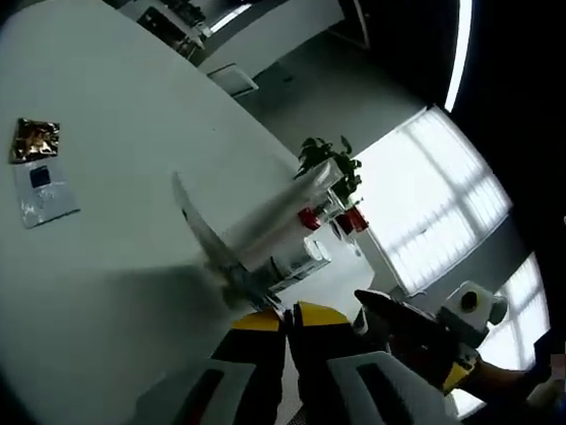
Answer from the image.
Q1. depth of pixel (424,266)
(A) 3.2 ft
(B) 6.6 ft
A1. (B) 6.6 ft

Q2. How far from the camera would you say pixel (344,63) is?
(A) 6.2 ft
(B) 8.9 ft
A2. (B) 8.9 ft

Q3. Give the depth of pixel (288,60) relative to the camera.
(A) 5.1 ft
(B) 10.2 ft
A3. (B) 10.2 ft

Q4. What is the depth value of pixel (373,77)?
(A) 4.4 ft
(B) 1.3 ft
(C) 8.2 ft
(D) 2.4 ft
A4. (C) 8.2 ft

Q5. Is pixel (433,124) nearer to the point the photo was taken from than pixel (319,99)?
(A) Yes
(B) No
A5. (A) Yes

